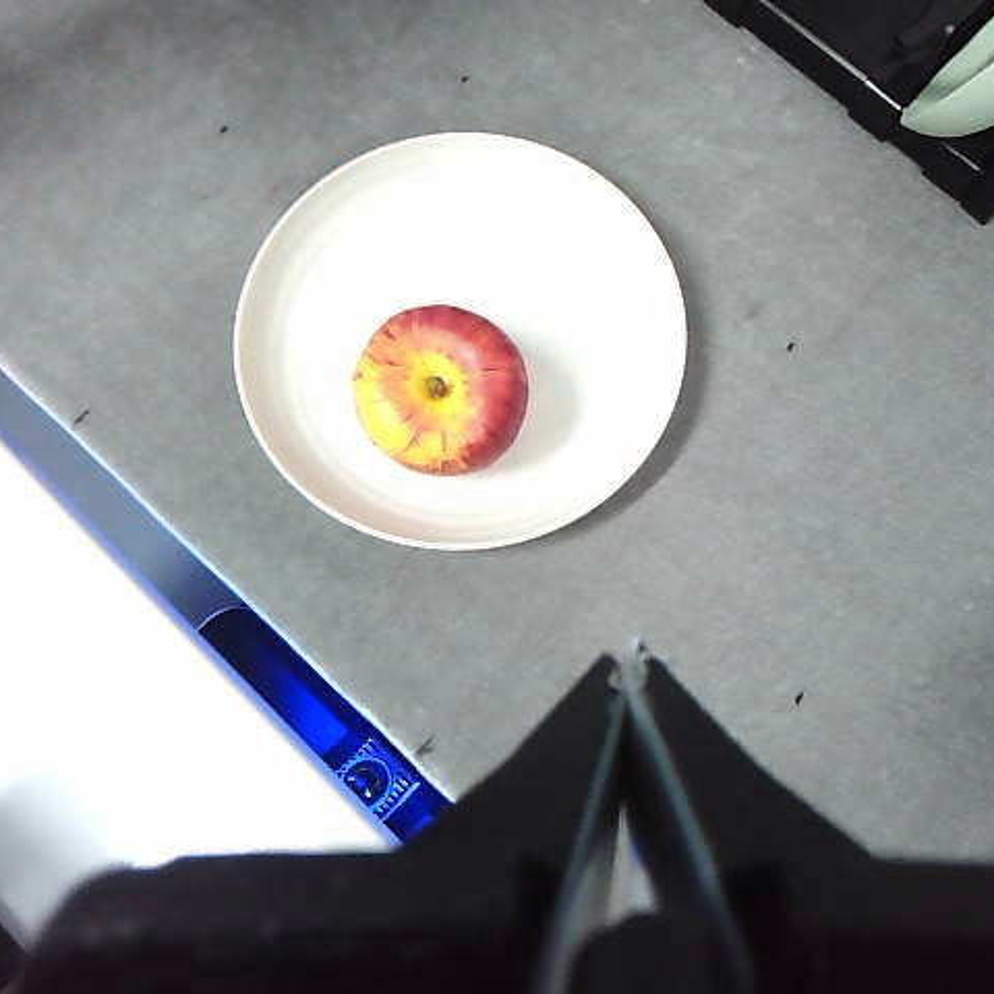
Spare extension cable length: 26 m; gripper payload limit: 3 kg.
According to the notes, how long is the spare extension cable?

26 m

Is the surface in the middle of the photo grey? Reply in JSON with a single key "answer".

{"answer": "yes"}

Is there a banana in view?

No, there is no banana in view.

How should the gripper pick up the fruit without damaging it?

Close the jaws gently around its sides, using only enough force to keep it from slipping.

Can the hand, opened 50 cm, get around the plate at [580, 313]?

yes

